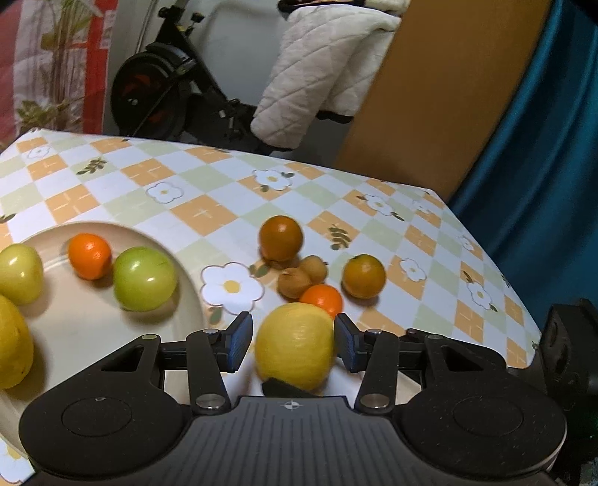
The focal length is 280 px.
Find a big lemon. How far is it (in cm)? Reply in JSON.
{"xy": [295, 336], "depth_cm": 15.0}
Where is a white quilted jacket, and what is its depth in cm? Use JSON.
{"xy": [333, 48], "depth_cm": 57.9}
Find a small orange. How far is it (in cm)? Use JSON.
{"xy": [90, 254], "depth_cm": 16.8}
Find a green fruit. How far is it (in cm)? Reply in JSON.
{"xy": [144, 276], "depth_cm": 16.5}
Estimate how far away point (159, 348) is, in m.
0.088
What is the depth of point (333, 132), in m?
1.018
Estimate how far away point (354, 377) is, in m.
0.210
